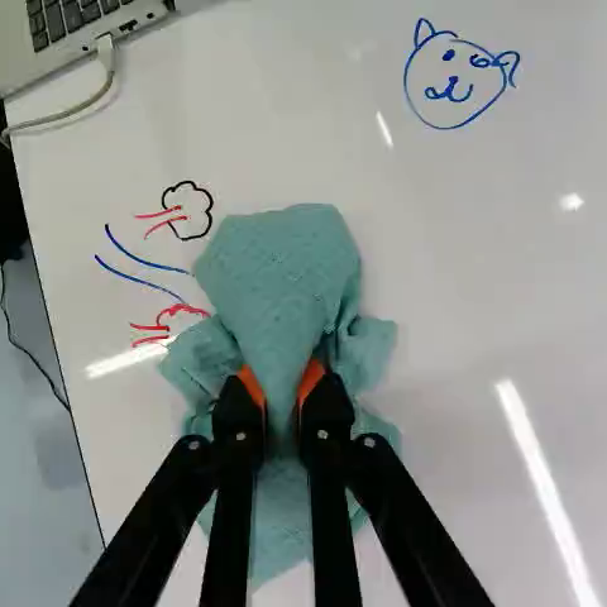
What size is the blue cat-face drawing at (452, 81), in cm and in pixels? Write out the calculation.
Physical span ≈ 7.0 cm
Endpoints: (406, 65), (497, 98)
Span in pixels = √((497 - 406)² + (98 - 65)²) = 97 px
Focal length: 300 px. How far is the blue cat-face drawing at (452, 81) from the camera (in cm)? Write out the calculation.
Distance = focal length · physical span / span in pixels = 300 · 7.0 / 97 = 21.6 cm
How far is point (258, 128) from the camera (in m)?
0.236
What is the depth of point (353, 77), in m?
0.229
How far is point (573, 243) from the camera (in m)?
0.197
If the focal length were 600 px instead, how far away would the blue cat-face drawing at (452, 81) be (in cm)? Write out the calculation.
Distance = focal length · physical span / span in pixels = 600 · 7.0 / 97 = 43.3 cm
